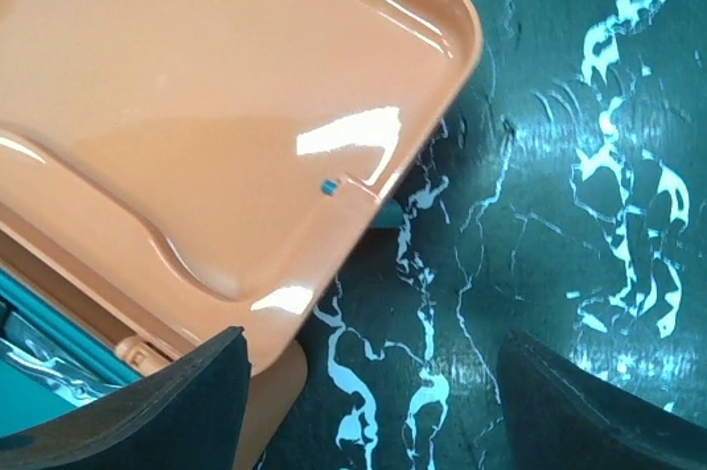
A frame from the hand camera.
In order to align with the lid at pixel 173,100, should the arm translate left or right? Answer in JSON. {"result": "left"}
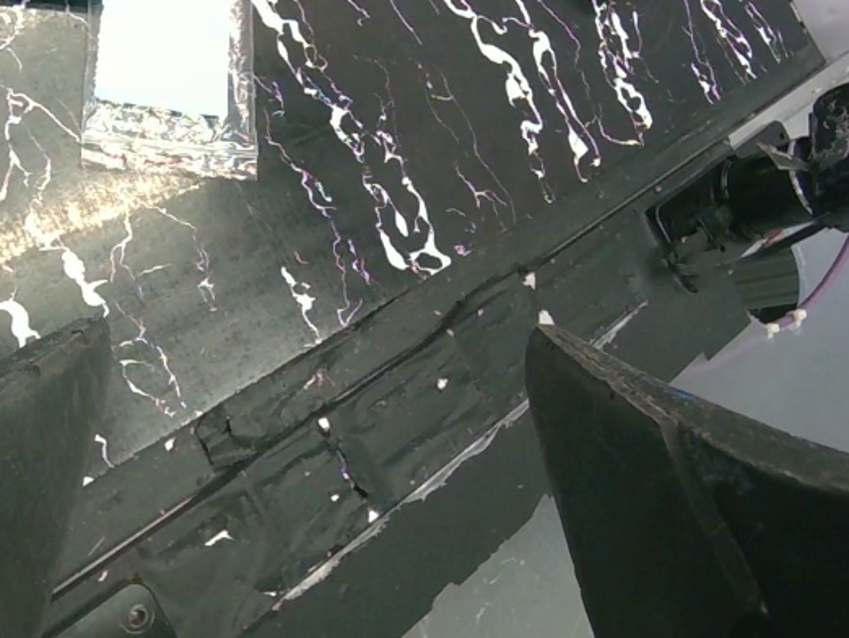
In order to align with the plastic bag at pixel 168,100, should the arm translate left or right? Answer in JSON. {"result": "left"}
